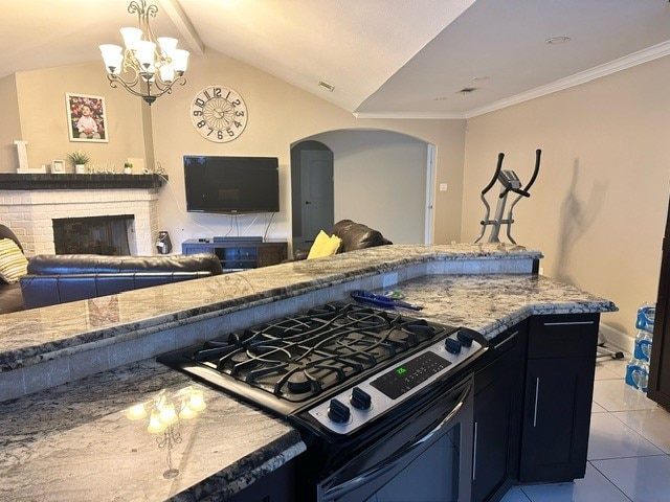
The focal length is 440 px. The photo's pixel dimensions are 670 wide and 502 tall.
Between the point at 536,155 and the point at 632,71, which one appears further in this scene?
the point at 536,155

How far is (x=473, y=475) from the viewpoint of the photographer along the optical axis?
1543 mm

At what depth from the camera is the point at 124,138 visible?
5523 millimetres

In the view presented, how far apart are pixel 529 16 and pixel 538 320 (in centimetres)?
171

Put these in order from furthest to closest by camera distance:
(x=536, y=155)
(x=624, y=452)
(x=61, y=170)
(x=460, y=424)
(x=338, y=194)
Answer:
(x=338, y=194), (x=61, y=170), (x=536, y=155), (x=624, y=452), (x=460, y=424)

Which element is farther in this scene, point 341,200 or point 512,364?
point 341,200

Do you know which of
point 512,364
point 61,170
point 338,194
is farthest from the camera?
point 338,194

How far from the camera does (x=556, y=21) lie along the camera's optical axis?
247 cm

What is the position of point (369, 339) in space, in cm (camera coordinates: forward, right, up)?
(128, 10, -26)

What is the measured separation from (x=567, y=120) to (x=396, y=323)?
3.55 metres

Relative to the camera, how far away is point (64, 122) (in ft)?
16.5

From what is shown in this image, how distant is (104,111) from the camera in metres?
5.31

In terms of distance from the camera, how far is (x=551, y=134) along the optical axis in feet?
14.0

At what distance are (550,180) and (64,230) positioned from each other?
215 inches

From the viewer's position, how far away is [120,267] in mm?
2453

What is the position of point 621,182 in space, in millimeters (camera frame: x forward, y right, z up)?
(3426, 2253, 540)

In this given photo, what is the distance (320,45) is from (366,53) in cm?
53

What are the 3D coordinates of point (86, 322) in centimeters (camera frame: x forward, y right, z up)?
(111, -64, -18)

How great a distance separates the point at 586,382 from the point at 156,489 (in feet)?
5.73

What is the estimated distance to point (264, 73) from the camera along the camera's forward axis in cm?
584

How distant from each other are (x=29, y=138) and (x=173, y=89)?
1.80m

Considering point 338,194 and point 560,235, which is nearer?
point 560,235

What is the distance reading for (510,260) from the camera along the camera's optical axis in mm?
2336
